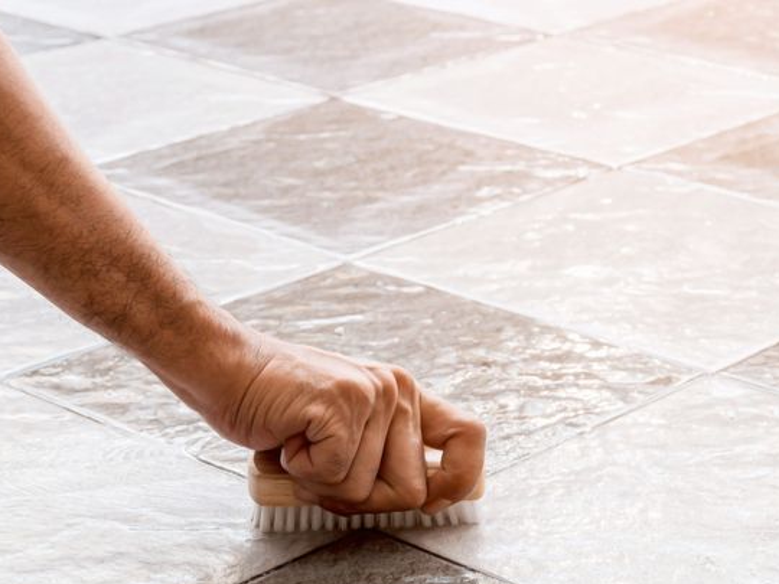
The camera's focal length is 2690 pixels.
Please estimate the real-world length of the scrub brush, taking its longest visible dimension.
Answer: about 0.5ft
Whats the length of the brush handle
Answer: about 0.5ft
